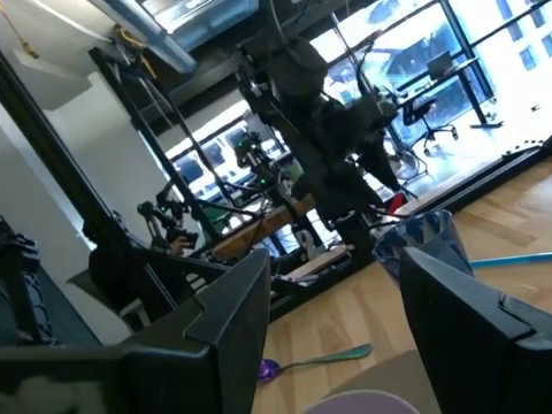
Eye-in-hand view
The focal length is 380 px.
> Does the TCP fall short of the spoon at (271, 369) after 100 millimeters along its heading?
yep
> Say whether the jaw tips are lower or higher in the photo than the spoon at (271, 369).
higher
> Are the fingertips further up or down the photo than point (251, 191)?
down
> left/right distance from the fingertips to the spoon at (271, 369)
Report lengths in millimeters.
left 59 millimeters
